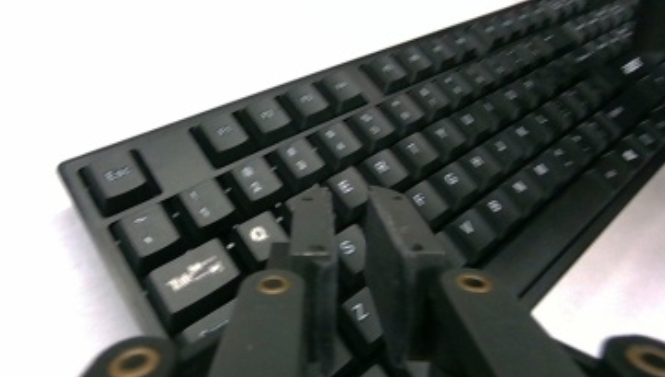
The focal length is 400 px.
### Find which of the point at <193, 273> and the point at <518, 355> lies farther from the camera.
The point at <193, 273>.

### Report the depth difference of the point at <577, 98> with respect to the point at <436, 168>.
5.5 centimetres.

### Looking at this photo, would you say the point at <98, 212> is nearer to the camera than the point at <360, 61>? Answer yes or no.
Yes.

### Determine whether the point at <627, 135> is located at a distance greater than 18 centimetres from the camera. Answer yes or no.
Yes.

